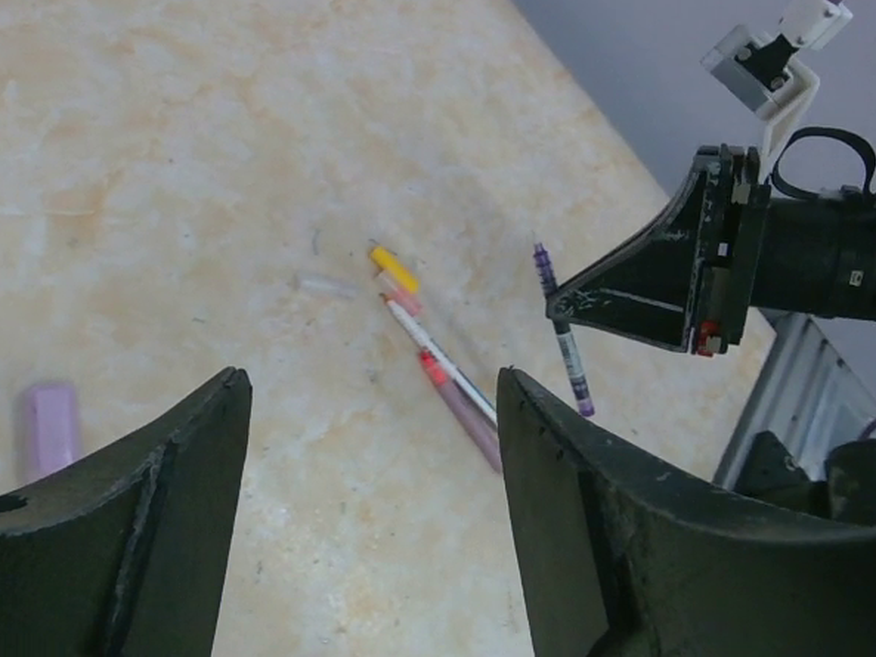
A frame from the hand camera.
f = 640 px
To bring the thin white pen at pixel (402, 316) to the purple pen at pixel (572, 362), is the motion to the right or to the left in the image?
Right
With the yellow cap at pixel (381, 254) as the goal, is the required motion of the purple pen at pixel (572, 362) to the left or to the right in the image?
Left
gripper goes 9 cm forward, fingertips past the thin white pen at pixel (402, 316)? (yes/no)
No
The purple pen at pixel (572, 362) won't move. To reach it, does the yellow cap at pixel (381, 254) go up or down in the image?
Down
